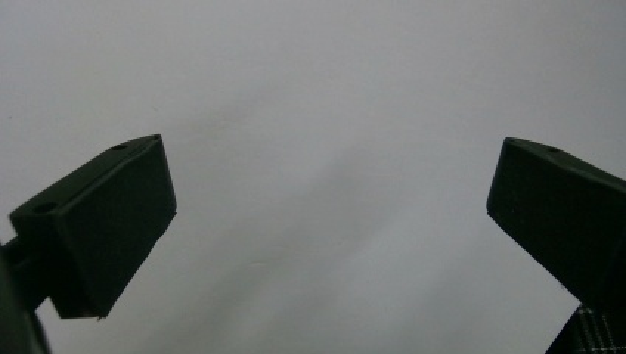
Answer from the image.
(1) Find the distance between point [130, 77] and the camera. Answer in cm. Answer in JSON.
Solution: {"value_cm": 19.1}
(2) From the camera's viewpoint, is point [502, 133] closer in than point [62, 254]? Answer in JSON.
Solution: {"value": false}
(3) If I'm looking through this camera, how far away is point [148, 272]? Answer in cm. Answer in JSON.
Solution: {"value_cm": 14.3}
(4) Out of point [389, 55] and point [129, 98], which is closer in? Answer in JSON.
Solution: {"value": "point [129, 98]"}
(5) Estimate the camera's range to point [203, 62]. Answer in cm. Answer in JSON.
Solution: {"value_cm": 20.3}
(6) Measure how far point [203, 62] and point [129, 98] are from each other. Answer in cm. Answer in JSON.
Solution: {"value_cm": 4.9}
(7) Between point [130, 77] and point [502, 133], how far is it? Answer in cm. Answer in JSON.
Solution: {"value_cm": 23.7}
